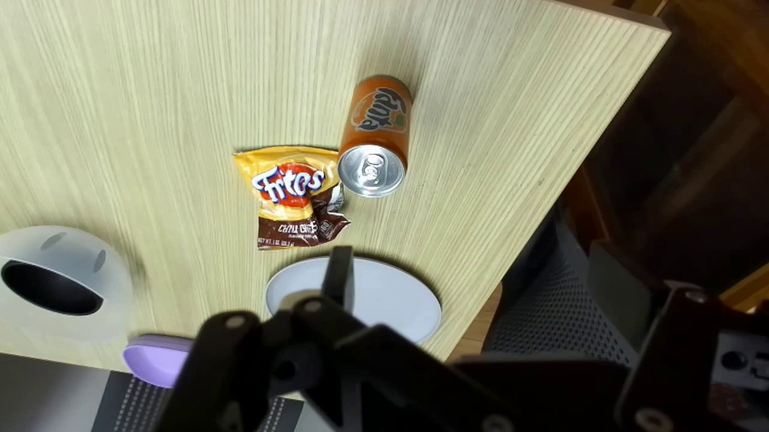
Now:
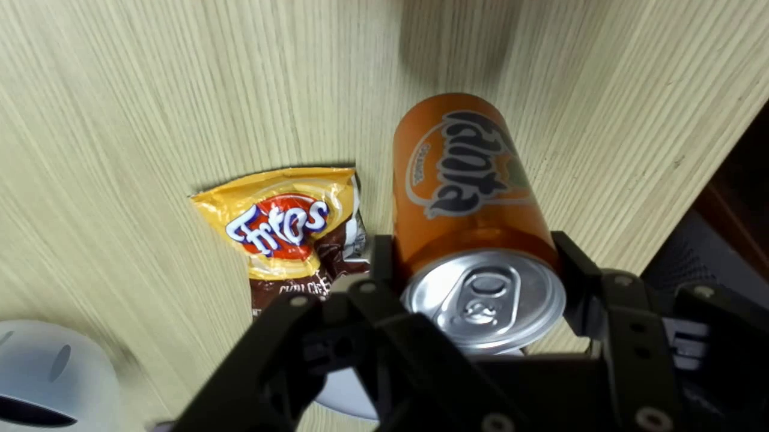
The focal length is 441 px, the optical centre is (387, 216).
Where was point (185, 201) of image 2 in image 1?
[226, 156]
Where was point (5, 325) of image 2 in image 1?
[55, 227]
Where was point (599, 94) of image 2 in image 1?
[496, 134]
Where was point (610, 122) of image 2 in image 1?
[502, 151]
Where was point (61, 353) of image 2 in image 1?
[100, 255]
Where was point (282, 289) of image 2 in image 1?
[281, 227]
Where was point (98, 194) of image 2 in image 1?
[166, 142]
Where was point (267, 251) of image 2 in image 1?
[275, 199]
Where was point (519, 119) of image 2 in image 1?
[450, 141]
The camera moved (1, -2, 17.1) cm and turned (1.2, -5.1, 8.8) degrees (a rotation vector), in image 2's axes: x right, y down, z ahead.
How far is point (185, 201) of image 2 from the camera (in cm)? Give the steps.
Same point in image 1: (226, 156)
Lens distortion: small
Corrected for the turn = (226, 156) rotated by (-1.2, 5.1, -8.8) degrees = (263, 189)
Shift in x = 263 - 185 = 78 px
Pixels from centre = 263 - 387 = -124 px
Depth = (focal length * move right - pixels from centre * move ahead) / shift = (441 * 1 - (-124) * 17.1) / 78 = (441 - (-2120.4)) / 78 = 2561.4 / 78 = 32.8 cm
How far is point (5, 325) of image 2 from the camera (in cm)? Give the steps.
Same point in image 1: (55, 227)
Lens distortion: small
Corrected for the turn = (55, 227) rotated by (-1.2, 5.1, -8.8) degrees = (118, 280)
Shift in x = 118 - 5 = 113 px
Pixels from centre = 118 - 387 = -269 px
Depth = (focal length * move right - pixels from centre * move ahead) / shift = (441 * 1 - (-269) * 17.1) / 113 = (441 - (-4599.9)) / 113 = 5040.9 / 113 = 44.6 cm
